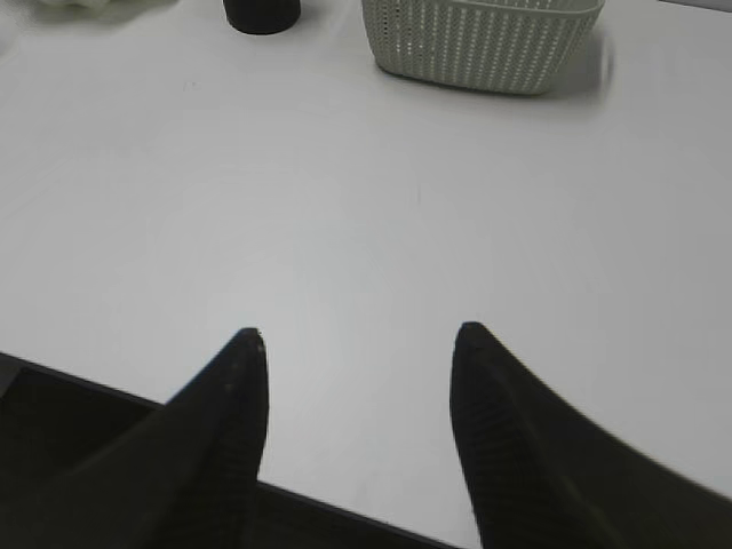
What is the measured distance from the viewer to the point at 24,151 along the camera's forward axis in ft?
1.542

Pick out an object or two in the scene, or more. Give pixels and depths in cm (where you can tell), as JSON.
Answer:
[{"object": "basket", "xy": [480, 44], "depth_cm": 46.7}, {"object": "black pen holder", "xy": [261, 15]}]

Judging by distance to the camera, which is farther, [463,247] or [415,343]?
[463,247]

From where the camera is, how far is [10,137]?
0.480m

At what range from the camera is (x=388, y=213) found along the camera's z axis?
433 mm

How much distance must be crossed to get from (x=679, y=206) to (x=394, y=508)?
31.4 cm

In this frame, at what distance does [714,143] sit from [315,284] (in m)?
0.357

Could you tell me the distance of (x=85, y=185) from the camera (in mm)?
448

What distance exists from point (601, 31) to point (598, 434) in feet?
1.927

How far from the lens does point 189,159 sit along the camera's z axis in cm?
46.6

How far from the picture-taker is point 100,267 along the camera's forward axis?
0.404 metres

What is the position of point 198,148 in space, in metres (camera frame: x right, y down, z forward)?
(-0.143, -0.089, 0.473)

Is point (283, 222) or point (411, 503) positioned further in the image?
point (283, 222)

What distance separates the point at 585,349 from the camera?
36.7cm

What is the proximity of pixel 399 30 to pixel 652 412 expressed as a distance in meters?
0.349

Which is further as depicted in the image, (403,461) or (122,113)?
(122,113)

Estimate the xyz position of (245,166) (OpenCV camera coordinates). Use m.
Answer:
(-0.101, -0.072, 0.461)

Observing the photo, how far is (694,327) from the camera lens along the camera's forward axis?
37.6 cm
